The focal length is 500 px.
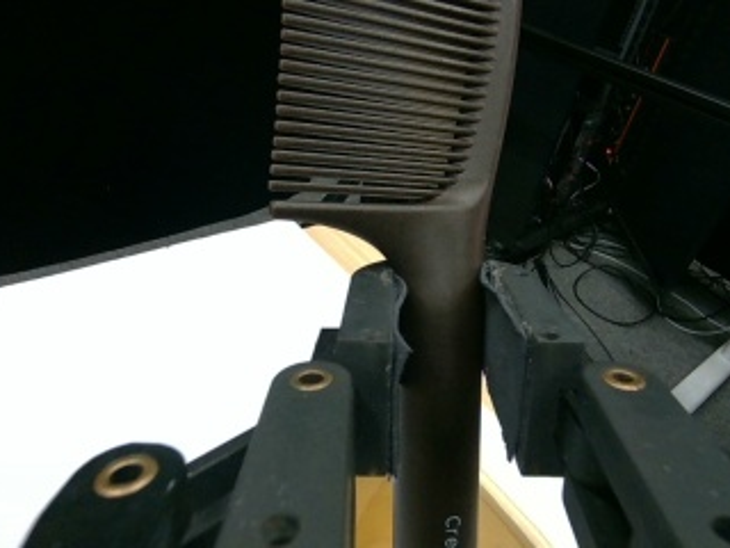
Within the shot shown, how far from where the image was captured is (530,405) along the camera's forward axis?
72 mm

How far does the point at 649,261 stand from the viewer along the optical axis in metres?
1.521

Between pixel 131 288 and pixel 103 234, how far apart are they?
0.619ft

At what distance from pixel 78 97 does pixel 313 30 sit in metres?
0.489

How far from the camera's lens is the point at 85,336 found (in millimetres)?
355

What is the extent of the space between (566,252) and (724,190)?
566 mm

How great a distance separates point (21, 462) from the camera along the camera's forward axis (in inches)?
11.07

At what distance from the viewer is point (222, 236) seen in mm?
467

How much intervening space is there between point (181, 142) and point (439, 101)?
526 mm

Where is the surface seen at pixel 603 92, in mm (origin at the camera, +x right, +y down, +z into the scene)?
(779, -593, 1562)

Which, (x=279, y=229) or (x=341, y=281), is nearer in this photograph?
(x=341, y=281)

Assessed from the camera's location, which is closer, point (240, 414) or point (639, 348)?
point (240, 414)

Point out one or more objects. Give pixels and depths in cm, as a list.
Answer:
- dark comb [434,227]: 8.7 cm

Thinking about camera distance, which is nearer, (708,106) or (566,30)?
(708,106)

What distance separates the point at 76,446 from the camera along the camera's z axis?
29.1 centimetres

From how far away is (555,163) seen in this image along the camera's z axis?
1.577 m

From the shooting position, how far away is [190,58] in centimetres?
52.9

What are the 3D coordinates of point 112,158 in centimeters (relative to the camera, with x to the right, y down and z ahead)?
(-25.4, -11.7, 51.9)
